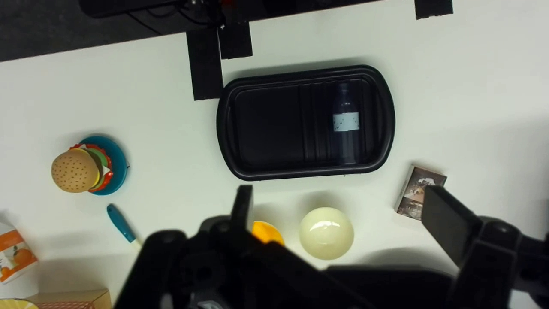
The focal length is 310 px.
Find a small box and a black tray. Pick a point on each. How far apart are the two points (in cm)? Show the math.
Small box: at (414, 192), depth ≈ 46.4 cm
Black tray: at (270, 128), depth ≈ 49.3 cm
Difference across the image ≈ 23.3 cm
Depth difference = 49.3 − 46.4 = 2.9 cm
Straight-line distance = √(difference across the image² + depth difference²) = √(23.3² + 2.9²) = 23.5 cm
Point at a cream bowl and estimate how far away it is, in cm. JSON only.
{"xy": [326, 234], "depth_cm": 48.4}
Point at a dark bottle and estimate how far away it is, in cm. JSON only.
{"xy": [345, 122], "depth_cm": 44.1}
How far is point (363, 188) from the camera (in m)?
0.49
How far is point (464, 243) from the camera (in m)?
0.12
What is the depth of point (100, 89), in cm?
51.4
